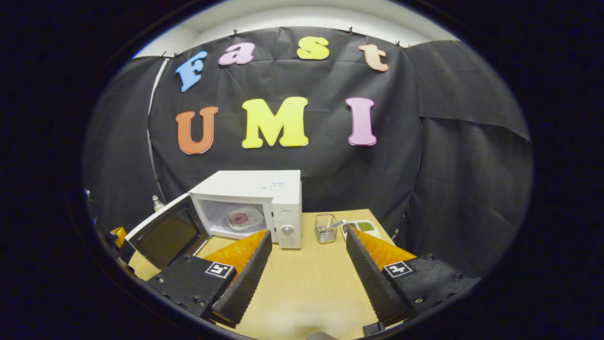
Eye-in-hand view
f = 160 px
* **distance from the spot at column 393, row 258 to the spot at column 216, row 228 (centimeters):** 64.9
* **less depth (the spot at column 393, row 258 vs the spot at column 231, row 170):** spot at column 393, row 258
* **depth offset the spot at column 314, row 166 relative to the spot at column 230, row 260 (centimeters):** 68.3
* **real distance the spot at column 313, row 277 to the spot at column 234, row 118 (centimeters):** 83.9
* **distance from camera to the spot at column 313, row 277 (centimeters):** 36.5
